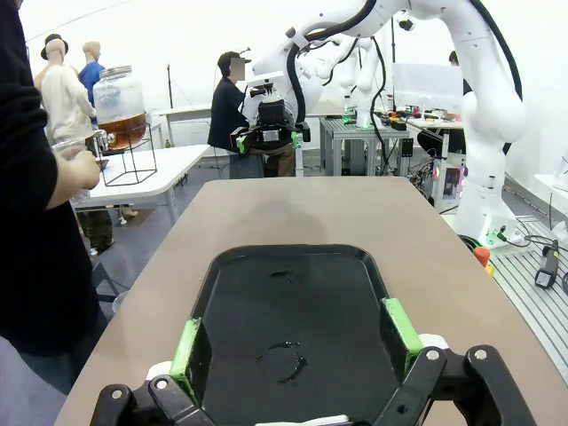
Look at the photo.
Tell me the distance from the viewpoint to the spot at pixel (553, 139).
A. 496.3 centimetres
B. 315.9 centimetres
C. 201.0 centimetres

C. 201.0 centimetres

What's the camera's distance to the spot at pixel (145, 327)?
A. 39.6 centimetres
B. 85.8 centimetres

A. 39.6 centimetres

The spot at pixel (311, 327) is how far from the camera?
A. 16.5 centimetres
B. 62.3 centimetres
C. 40.1 centimetres
D. 25.7 centimetres

C. 40.1 centimetres

Less than 20 centimetres between the lens and the spot at pixel (469, 345)?
A. No
B. Yes

A. No

Can you tell how far the spot at pixel (50, 125) is from the camera?
A. 264.7 centimetres
B. 648.2 centimetres
C. 169.1 centimetres
D. 414.2 centimetres

C. 169.1 centimetres

What's the distance from my viewpoint to the spot at pixel (170, 168)?
A. 103.9 centimetres
B. 159.3 centimetres
C. 67.8 centimetres
D. 44.3 centimetres

A. 103.9 centimetres

Quick one: depth of the spot at pixel (484, 204)?
A. 71.3 centimetres
B. 124.0 centimetres
C. 41.1 centimetres

A. 71.3 centimetres

